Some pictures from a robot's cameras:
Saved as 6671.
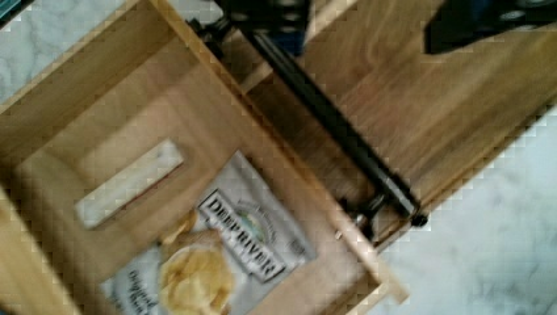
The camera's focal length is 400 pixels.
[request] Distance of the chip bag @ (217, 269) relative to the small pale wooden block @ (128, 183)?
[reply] 12.3 cm.
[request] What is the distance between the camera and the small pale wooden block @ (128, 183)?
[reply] 39.9 cm.
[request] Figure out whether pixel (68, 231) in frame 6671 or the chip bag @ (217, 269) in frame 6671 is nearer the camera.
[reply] The chip bag @ (217, 269) in frame 6671.
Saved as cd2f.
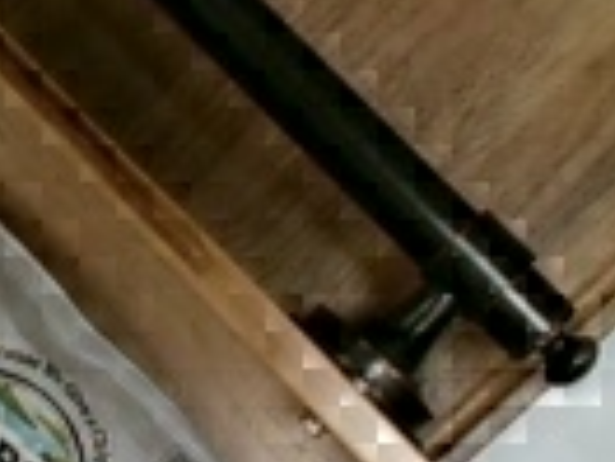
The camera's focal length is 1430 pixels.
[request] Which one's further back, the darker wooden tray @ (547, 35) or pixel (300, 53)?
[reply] The darker wooden tray @ (547, 35).
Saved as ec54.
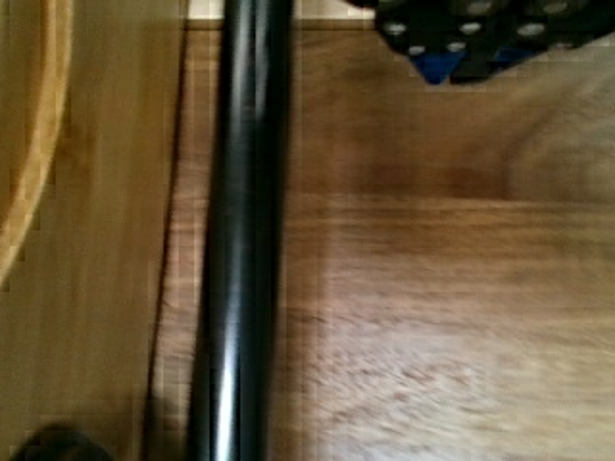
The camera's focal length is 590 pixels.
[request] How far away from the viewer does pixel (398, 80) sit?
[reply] 23.3 cm.
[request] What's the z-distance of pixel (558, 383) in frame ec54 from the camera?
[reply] 20.0 cm.
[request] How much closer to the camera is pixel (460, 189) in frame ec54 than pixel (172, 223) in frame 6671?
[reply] 20.8 cm.
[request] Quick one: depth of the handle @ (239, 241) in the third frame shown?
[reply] 15.6 cm.
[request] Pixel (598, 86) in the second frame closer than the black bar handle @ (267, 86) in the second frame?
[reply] No.
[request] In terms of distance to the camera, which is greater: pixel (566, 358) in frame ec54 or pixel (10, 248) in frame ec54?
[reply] Pixel (566, 358) in frame ec54.
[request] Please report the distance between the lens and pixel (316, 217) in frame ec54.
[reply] 22.8 cm.
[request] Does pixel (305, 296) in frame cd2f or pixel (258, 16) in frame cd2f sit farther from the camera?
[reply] Pixel (305, 296) in frame cd2f.
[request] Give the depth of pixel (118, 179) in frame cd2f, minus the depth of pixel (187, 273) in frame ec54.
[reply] 13.8 cm.
